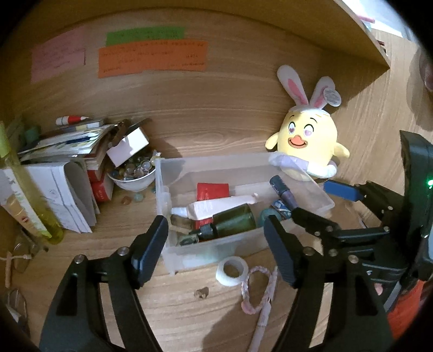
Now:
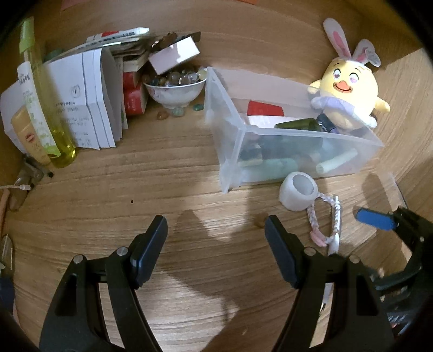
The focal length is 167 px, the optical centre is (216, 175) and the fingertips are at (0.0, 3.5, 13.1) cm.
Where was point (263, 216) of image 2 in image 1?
[204, 290]
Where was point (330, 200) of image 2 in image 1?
[267, 272]
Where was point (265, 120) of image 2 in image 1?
[208, 206]
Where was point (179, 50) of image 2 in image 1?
[130, 143]
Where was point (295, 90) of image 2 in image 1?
[243, 162]
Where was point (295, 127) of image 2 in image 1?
[229, 218]
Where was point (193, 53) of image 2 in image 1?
[143, 144]
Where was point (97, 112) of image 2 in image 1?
[73, 210]
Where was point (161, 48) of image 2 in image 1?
[116, 142]
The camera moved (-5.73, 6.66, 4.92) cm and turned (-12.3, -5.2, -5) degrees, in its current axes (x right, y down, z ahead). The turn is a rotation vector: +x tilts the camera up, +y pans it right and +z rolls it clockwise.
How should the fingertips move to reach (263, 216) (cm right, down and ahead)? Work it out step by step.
Same point in image 1: (204, 290)
Lens distortion: too large to triangulate
Estimated depth ≈ 15.3 cm
Right of the camera ≈ 4.5 cm
Down from the camera ≈ 4.0 cm
From the fingertips = (right, down, depth) - fingertips = (4.5, 4.0, 15.3) - (0.0, 3.5, 13.1) = (4.5, 0.5, 2.2) cm
Between the fingers? no
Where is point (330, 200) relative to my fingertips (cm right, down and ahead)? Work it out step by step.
Same point in image 1: (267, 272)
Lens distortion: too large to triangulate
Estimated depth ≈ 16.2 cm
Right of the camera ≈ 13.6 cm
Down from the camera ≈ 3.0 cm
From the fingertips = (right, down, depth) - fingertips = (13.6, 3.0, 16.2) - (0.0, 3.5, 13.1) = (13.6, -0.5, 3.1) cm
Between the fingers? no
